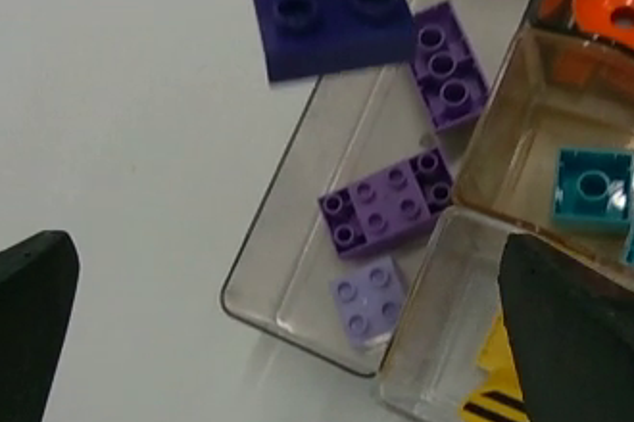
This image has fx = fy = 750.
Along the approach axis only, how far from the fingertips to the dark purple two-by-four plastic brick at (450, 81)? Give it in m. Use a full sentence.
To be level with the dark purple two-by-four plastic brick at (450, 81), the gripper must still advance 0.173 m.
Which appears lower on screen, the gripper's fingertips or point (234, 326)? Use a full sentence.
Point (234, 326) is lower in the frame.
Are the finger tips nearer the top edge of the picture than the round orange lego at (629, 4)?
No.
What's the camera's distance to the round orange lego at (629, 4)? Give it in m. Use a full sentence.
The depth of the round orange lego at (629, 4) is 0.348 m.
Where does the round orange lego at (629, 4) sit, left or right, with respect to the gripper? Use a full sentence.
Horizontally, the round orange lego at (629, 4) is offset from the gripper to the right.
